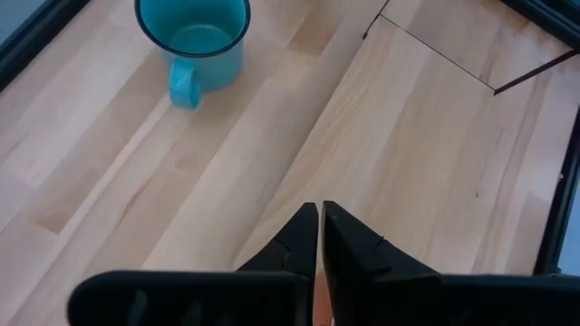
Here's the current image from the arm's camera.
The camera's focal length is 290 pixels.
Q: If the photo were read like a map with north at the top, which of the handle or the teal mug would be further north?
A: The teal mug
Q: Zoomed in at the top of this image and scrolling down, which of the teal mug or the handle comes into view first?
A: The teal mug
